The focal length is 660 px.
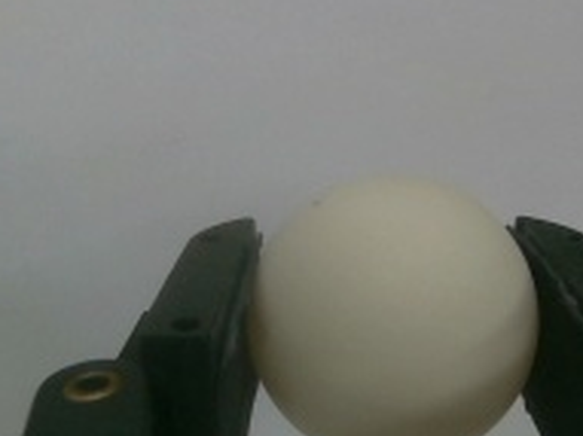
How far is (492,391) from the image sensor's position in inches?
3.05

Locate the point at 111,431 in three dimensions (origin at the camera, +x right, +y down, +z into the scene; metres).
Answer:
(-0.017, 0.020, 0.062)

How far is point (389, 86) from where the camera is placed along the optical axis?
29.1 centimetres

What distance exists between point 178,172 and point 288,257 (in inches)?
6.45

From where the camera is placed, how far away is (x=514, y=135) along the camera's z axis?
288 mm

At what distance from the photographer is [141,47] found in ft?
0.91

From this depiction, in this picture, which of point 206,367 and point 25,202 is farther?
point 25,202

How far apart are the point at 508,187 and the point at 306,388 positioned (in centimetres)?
21.0

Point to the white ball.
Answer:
[386,318]

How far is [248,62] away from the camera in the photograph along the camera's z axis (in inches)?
11.17

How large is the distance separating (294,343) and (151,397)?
18mm

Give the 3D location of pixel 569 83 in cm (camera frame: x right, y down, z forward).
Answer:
(13.6, -6.5, 31.8)

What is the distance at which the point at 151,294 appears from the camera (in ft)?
0.69

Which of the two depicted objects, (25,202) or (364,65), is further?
(364,65)

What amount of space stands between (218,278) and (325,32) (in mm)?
241

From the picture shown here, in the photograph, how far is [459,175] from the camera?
0.880 feet

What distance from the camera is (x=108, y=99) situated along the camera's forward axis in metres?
0.26

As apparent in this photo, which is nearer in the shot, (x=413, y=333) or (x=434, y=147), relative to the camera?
(x=413, y=333)
